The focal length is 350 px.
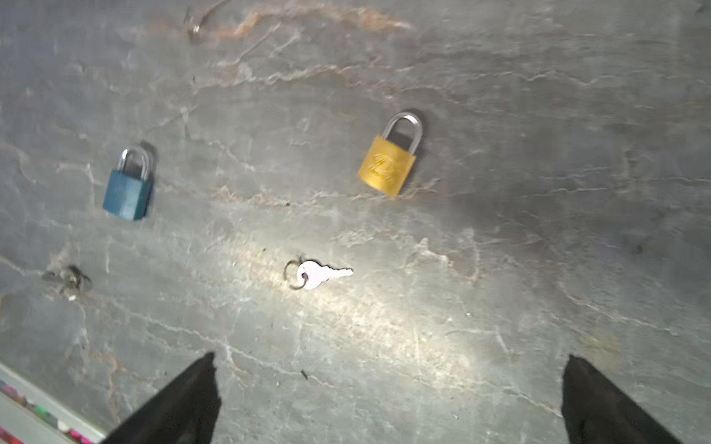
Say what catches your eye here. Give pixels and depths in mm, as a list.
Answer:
- gold padlock [389,162]: 187 mm
- silver key [318,275]: 217 mm

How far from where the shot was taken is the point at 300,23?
0.661 ft

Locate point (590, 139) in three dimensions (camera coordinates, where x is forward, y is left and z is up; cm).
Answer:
(16.8, -12.1, 4.0)

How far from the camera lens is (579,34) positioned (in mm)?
163

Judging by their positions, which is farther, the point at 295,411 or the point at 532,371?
the point at 295,411

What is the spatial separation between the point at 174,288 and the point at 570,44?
0.884 ft

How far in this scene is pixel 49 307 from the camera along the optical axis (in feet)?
0.90

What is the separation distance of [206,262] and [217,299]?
22mm

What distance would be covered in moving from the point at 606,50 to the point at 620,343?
0.14m

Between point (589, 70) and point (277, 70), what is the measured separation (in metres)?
0.17

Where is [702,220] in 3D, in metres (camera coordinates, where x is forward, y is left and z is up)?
(0.160, -0.171, 0.000)

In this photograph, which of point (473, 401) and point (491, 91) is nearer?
point (491, 91)

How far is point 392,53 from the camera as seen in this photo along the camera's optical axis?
18.9 centimetres

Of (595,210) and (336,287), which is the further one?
(336,287)

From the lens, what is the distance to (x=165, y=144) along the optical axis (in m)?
0.23

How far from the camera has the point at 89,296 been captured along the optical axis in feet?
0.87

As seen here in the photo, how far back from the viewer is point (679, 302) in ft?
0.55

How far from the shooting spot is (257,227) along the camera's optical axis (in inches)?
8.84
